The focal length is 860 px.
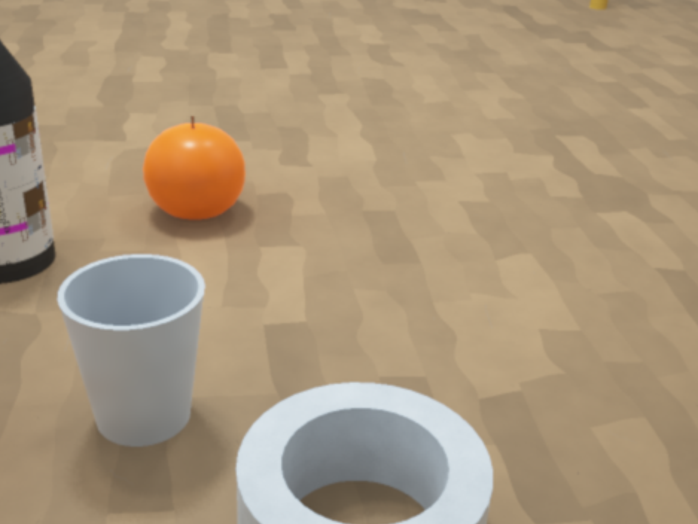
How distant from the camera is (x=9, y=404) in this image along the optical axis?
1.593 ft

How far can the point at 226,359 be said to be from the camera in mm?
530

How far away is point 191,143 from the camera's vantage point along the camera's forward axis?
64.7cm

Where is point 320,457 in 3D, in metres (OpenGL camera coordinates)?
(-0.014, -0.098, -0.429)

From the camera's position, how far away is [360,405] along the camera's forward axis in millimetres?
422

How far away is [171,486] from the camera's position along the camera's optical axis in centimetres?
43.6

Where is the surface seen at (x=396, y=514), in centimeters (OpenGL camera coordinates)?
(2.4, -12.5, -42.5)

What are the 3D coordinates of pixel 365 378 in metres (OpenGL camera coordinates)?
(0.010, -0.071, -0.519)

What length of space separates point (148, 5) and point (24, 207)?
783mm

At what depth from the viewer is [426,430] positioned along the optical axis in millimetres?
409

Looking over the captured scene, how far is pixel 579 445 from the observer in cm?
47.4

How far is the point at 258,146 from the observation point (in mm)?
826

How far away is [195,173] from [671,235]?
39.0cm

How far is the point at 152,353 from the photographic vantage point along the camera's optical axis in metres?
0.424
